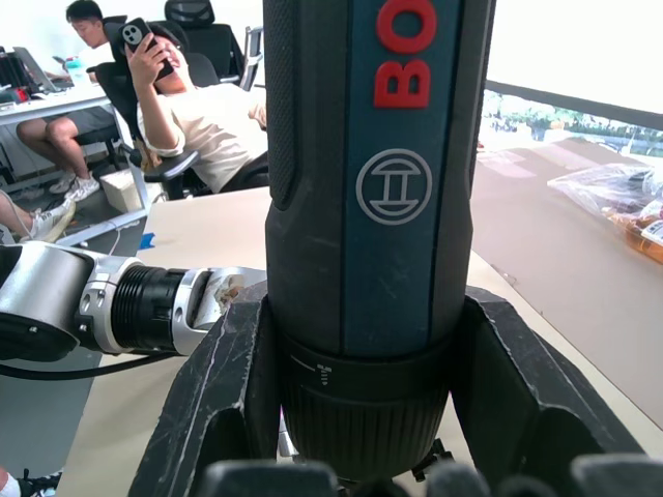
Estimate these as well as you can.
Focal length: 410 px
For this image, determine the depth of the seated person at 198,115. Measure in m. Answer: 1.35 m
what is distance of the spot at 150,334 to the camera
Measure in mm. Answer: 262 mm
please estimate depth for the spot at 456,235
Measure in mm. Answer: 67 mm
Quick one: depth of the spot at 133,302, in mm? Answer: 261 mm
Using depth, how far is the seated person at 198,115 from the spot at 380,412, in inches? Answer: 56 in
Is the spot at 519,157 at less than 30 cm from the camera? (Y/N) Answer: N
